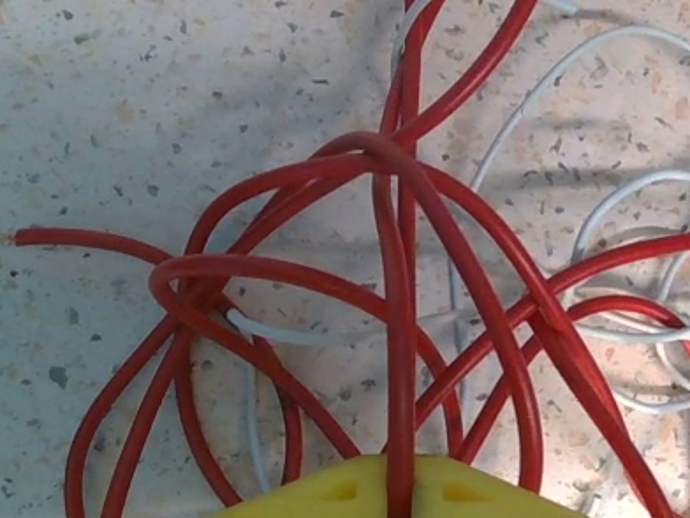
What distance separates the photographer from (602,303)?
14.1 centimetres

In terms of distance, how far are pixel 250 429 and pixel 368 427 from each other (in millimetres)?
24

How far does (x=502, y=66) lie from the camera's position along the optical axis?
146 mm

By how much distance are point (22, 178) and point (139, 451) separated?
2.30 inches

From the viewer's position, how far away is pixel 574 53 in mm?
146

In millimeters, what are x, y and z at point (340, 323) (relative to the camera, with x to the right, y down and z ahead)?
(-1, 13, 142)

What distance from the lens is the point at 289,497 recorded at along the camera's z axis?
7.9cm

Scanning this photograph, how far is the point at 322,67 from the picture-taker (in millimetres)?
144

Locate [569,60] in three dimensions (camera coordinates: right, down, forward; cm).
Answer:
(4.9, -4.3, 14.6)

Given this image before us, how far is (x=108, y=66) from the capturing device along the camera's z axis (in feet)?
0.463

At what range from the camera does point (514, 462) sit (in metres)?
0.142

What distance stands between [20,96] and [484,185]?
0.316 ft

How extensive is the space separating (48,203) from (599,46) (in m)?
0.121

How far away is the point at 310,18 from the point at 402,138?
0.035 m

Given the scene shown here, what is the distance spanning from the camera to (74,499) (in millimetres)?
134

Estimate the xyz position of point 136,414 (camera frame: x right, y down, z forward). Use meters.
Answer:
(-0.039, 0.029, 0.133)

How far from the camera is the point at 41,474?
13.7 centimetres

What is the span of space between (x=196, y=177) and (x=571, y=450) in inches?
3.81
